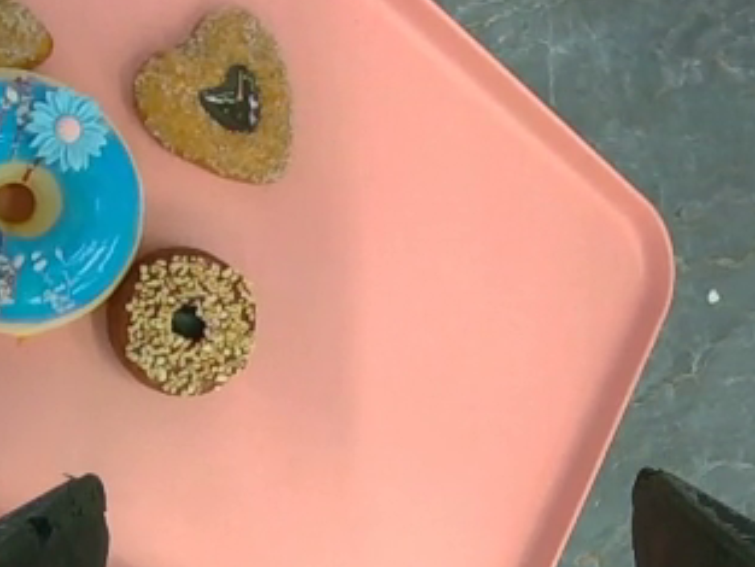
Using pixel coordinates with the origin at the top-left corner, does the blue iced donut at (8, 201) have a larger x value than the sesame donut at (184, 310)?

no

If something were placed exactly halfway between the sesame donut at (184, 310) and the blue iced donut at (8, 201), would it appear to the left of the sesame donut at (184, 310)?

yes

